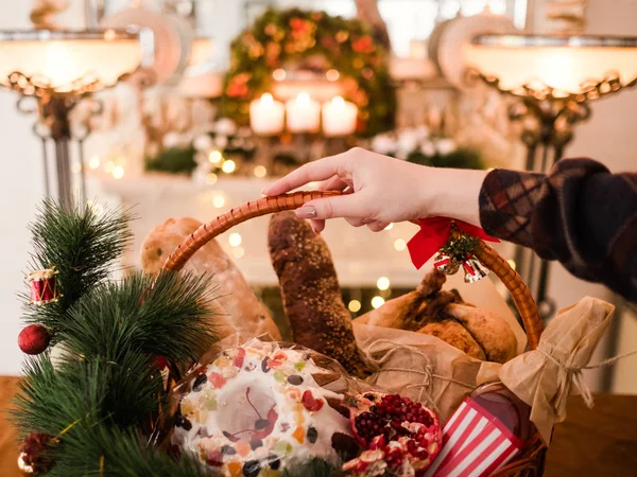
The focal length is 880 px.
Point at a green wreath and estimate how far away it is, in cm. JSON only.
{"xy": [303, 45], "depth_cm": 202.2}
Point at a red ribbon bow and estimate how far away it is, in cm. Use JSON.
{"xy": [438, 237], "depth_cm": 83.8}
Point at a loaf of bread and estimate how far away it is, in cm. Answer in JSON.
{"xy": [312, 293], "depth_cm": 99.0}
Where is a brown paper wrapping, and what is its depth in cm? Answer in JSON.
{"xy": [557, 361], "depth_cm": 80.3}
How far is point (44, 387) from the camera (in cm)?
77.1
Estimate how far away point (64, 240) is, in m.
0.852
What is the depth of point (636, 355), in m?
1.590
